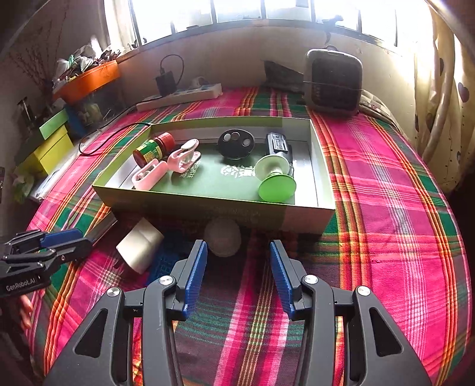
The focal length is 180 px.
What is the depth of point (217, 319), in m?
0.107
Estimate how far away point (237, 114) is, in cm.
30.8
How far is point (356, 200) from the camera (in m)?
0.158
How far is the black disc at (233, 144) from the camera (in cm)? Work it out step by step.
True size ≈ 4.5 cm
Edges: (217, 144), (254, 144)
Size in pixels = 254 − 217 = 37 px
Depth = focal length × true size / size in pixels = 180 × 4.5 / 37 = 21.9 cm
